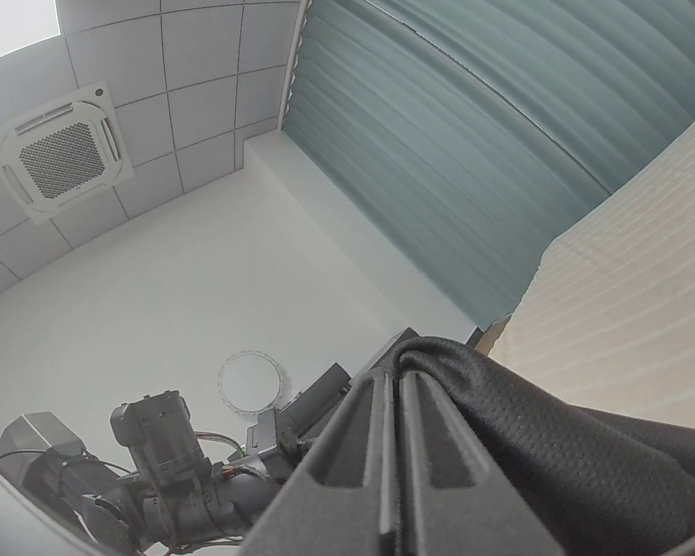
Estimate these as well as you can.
(1) Give the depth of the spot at pixel column 317, row 301 relative to the camera. Use m. No need to be exact. Just the number.
Solution: 2.7
(2) Is the spot at pixel column 487, row 205 at a shallower depth than the spot at pixel column 513, row 119?
Solution: no
(3) If I'm looking through this camera, how far away is the spot at pixel column 265, row 299, in m? No need to be exact. Just the number.
Solution: 2.6
(4) For my depth test, please say which of the spot at pixel column 458, row 277 and the spot at pixel column 475, row 112 is the farther object.
Solution: spot at pixel column 458, row 277
(5) Give the 3D distance separating the spot at pixel column 458, row 277 and the spot at pixel column 475, row 112. Use m. No need to be exact. Just the number.
Solution: 1.4
(6) Could you check if the spot at pixel column 409, row 42 is closer to the camera than 0.8 m?
Solution: no
